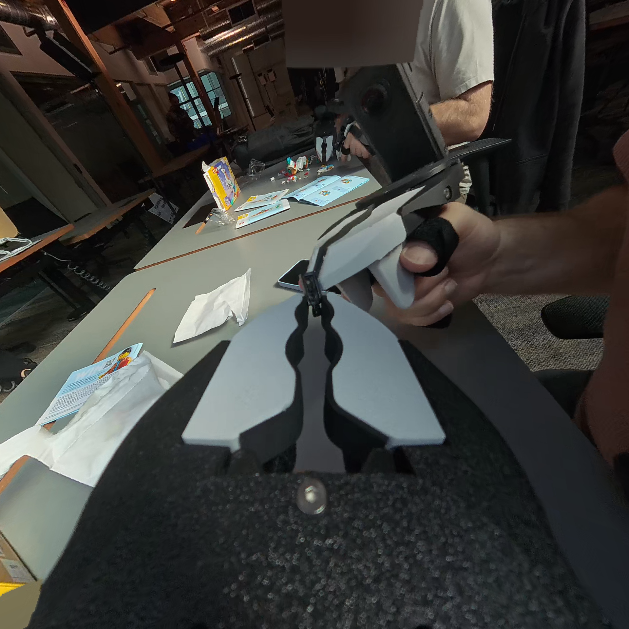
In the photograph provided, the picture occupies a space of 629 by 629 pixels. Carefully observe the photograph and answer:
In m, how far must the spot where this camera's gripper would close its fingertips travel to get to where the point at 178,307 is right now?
0.47

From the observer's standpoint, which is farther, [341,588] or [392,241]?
[392,241]

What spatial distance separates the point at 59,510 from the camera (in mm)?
266

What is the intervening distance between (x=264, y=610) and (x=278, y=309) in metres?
0.09

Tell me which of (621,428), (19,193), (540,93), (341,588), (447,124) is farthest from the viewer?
(19,193)

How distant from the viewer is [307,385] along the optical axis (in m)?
0.29

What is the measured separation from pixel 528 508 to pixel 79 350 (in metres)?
0.68

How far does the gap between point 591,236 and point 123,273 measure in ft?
12.46

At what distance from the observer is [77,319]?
8.358 ft

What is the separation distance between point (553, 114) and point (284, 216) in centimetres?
84.6

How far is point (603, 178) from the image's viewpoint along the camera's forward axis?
1704 millimetres

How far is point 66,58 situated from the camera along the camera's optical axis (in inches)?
78.36

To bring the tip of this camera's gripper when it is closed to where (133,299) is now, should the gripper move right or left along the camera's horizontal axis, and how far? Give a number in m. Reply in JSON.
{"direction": "left", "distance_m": 0.425}

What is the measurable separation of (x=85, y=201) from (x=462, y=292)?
6376mm

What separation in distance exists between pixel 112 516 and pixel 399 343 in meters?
0.09

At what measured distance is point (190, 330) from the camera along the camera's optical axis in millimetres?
429

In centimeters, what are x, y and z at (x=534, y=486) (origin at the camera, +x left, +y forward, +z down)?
(-14.7, 17.6, 11.4)

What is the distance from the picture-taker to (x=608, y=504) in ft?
0.52

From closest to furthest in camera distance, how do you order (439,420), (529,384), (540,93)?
(439,420) → (529,384) → (540,93)

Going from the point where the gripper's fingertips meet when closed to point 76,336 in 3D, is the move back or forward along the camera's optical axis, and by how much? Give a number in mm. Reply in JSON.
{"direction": "forward", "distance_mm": 421}

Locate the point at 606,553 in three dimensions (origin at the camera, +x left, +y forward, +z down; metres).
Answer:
(-0.162, 0.146, 0.133)

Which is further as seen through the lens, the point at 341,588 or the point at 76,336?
the point at 76,336

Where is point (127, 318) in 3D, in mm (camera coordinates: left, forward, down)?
(394, 556, 9)

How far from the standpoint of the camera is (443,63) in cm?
63.7

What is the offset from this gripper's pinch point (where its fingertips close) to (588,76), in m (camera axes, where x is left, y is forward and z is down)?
(-2.028, 1.806, -1.747)

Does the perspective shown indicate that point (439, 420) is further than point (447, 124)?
No

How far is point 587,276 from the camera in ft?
0.77
